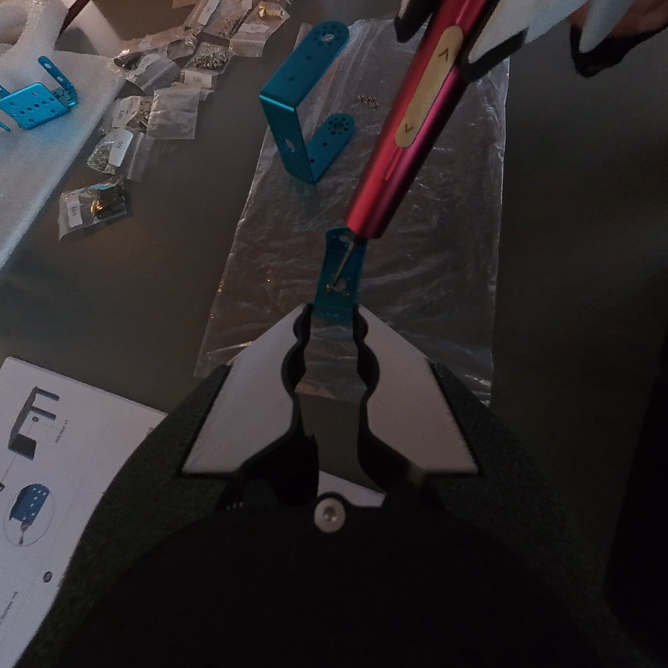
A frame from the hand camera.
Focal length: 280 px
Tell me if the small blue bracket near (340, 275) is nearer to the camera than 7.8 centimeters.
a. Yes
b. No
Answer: b
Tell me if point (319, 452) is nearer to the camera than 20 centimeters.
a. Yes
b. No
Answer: a
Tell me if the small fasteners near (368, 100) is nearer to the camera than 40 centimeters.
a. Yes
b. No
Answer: a
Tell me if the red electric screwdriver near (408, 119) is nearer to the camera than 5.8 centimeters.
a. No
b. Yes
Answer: a
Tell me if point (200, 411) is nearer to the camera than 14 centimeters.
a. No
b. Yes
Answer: b
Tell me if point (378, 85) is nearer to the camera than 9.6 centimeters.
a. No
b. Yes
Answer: a
